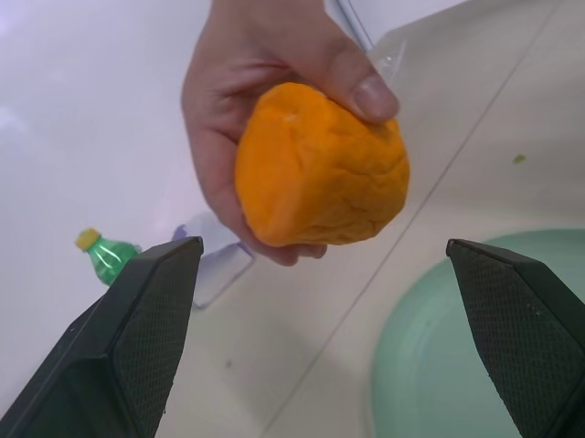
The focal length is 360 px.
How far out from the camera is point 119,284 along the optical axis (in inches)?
2.78

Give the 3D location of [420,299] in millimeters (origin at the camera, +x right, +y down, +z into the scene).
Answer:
(97, 60, 274)

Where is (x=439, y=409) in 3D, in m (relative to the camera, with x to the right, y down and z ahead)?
(0.088, 0.114, 0.215)

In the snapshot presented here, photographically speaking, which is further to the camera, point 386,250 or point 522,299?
point 386,250

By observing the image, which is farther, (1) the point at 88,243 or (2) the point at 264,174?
(1) the point at 88,243

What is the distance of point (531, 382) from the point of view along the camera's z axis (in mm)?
69

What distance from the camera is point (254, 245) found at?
172mm

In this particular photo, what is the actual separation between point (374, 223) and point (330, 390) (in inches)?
7.48

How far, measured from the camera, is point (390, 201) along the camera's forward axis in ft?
0.40

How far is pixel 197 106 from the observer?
17.2 centimetres

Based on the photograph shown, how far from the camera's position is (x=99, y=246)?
1.765ft

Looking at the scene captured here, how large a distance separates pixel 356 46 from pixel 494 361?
0.347 ft

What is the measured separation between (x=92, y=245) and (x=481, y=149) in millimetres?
533

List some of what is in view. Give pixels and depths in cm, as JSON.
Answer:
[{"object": "fruit", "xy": [320, 169], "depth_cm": 11.1}]

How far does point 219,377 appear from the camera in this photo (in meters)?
0.36

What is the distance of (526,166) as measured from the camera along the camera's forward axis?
12.35 inches

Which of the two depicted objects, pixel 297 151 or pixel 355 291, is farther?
pixel 355 291

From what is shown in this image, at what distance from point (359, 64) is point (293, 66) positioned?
1.08 inches
